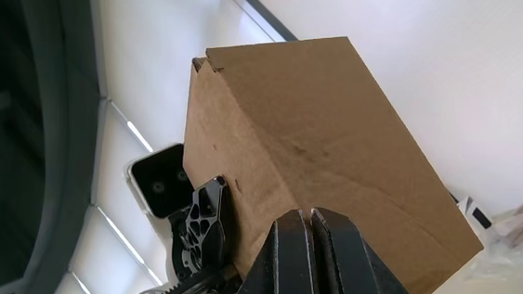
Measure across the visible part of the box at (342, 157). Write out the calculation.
Actual size ~ 7.6 cm
Edge pixels: (240, 224), (400, 120)
Apparent size = sqrt((400 - 240)**2 + (224 - 120)**2) = 191 px
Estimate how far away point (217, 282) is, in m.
0.185
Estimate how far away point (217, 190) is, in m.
0.146
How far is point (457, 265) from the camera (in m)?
0.124
